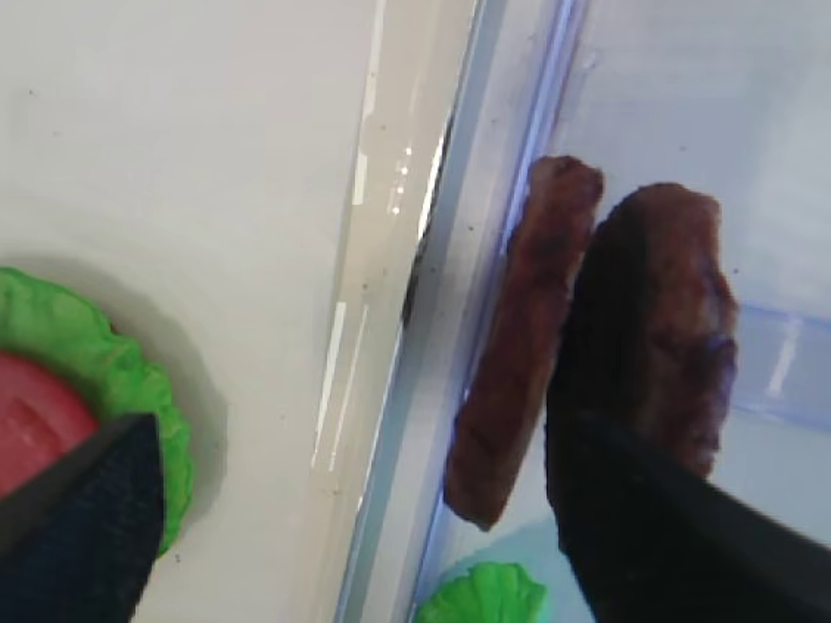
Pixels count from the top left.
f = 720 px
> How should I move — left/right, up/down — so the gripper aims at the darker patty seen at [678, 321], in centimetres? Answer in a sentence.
The in-plane displacement between the gripper axis and the darker patty seen at [678, 321] amounts to 5.8 cm to the right and 1.8 cm up.
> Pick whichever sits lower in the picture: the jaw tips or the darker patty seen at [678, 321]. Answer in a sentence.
In the picture, the jaw tips appear lower than the darker patty seen at [678, 321].
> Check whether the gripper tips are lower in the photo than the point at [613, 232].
Yes.
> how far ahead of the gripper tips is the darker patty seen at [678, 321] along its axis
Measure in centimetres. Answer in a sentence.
In the pointing direction, the distance still to close between the jaws and the darker patty seen at [678, 321] is 1.6 cm.
